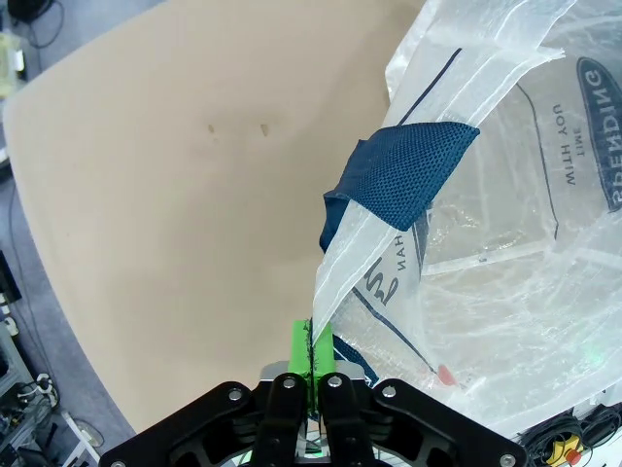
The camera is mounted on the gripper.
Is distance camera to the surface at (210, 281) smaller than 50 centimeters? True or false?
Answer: true
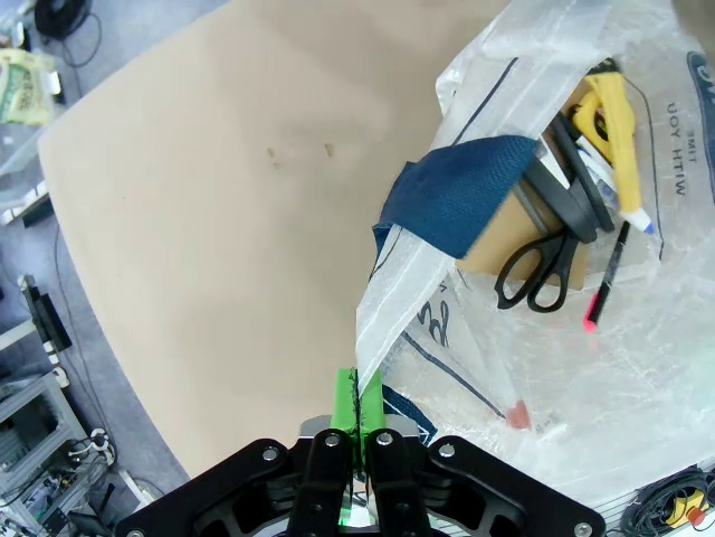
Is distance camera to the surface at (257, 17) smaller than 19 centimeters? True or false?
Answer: false
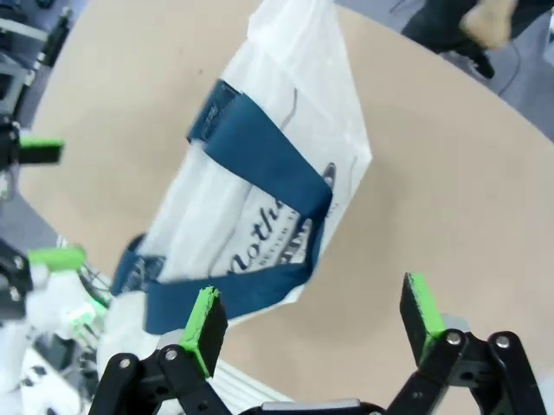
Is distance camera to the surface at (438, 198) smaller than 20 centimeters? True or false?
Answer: false
